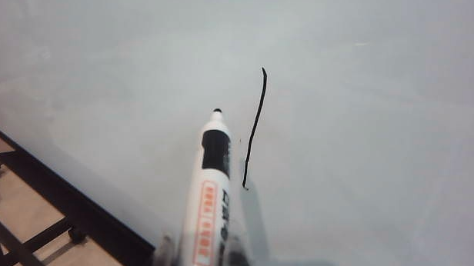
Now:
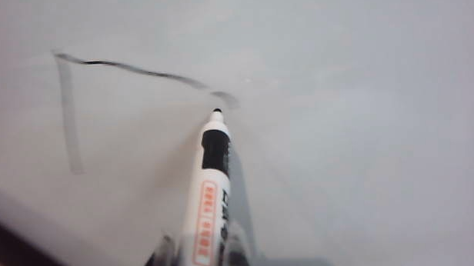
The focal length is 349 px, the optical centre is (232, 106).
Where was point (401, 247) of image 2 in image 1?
out of view
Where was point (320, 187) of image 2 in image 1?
out of view
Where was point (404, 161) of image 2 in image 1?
out of view
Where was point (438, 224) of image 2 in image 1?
out of view
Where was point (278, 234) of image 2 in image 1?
out of view
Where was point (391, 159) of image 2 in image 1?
out of view
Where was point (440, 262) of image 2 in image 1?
out of view
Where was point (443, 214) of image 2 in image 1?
out of view
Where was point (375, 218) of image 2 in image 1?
out of view
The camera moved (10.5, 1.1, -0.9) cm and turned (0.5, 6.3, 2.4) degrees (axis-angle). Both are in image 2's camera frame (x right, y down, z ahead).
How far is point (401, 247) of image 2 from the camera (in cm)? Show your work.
Match in image 1: out of view, so can't triangulate
Depth by eye ≈ 17.2 cm
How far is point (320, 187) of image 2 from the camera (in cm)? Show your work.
Match in image 1: out of view, so can't triangulate
Depth by eye ≈ 18.2 cm
